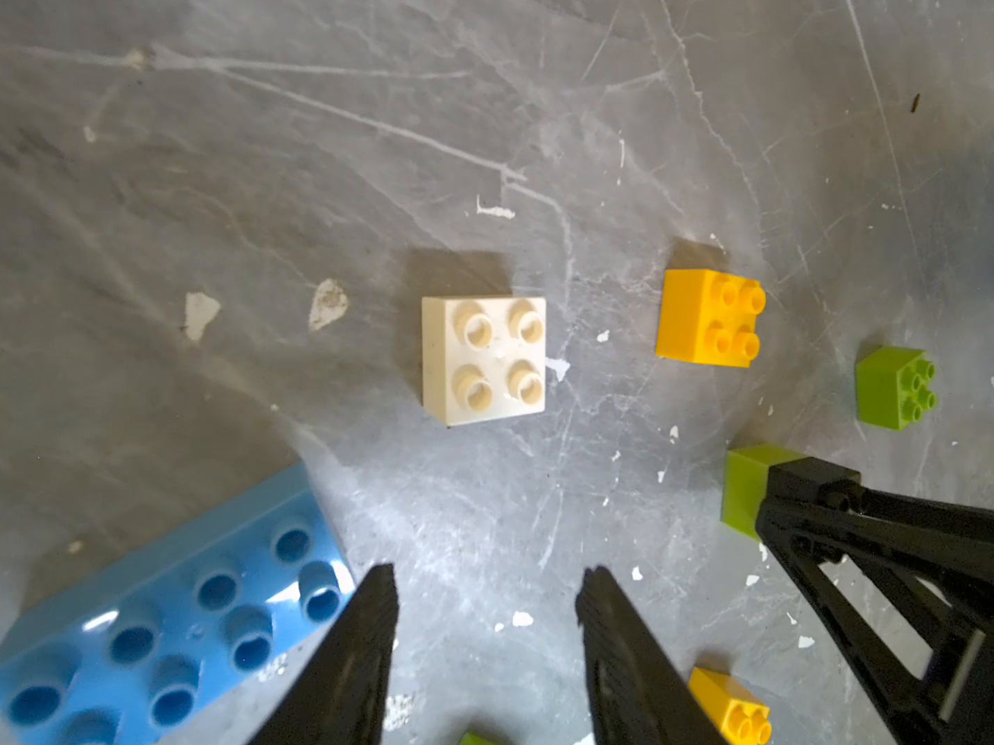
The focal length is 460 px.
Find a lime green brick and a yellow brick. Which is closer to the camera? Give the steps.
Lime green brick: pixel (895, 375), depth ≈ 23.4 cm
Yellow brick: pixel (710, 303), depth ≈ 16.5 cm
Compare the depths: 16.5 < 23.4
Answer: yellow brick
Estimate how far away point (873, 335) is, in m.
0.256
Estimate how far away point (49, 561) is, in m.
0.103
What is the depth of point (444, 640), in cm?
14.9
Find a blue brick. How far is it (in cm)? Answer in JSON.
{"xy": [133, 649], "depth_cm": 9.5}
